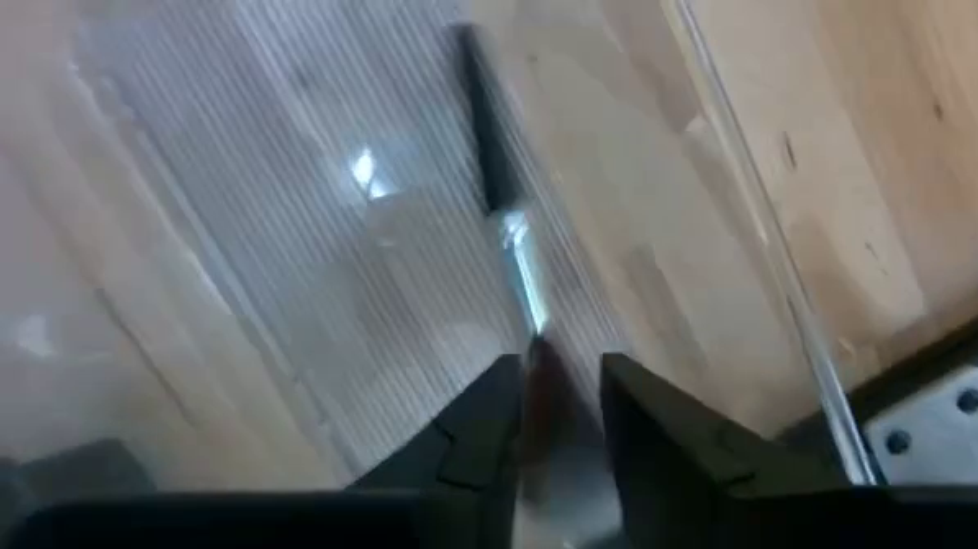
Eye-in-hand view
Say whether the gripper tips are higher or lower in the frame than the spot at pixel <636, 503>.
Higher.

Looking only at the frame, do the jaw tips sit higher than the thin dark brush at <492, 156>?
No.

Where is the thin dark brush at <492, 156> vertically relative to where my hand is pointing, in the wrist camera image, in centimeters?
3.4 centimeters up.

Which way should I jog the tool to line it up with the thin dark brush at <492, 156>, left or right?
Left.

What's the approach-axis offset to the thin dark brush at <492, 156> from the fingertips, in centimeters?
9.8 centimeters.

